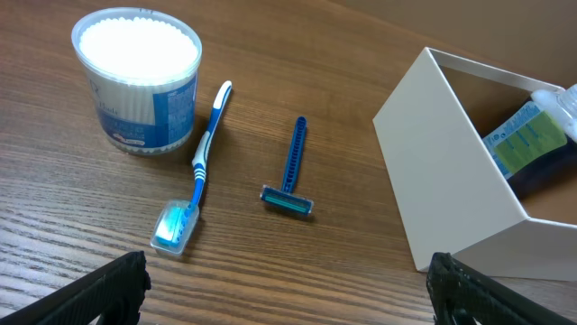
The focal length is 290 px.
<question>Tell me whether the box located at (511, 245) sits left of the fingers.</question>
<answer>No</answer>
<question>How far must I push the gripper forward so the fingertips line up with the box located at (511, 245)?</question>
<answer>8.2 centimeters</answer>
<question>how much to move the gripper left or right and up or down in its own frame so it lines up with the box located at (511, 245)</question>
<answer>15.1 centimeters right / 6.4 centimeters down</answer>
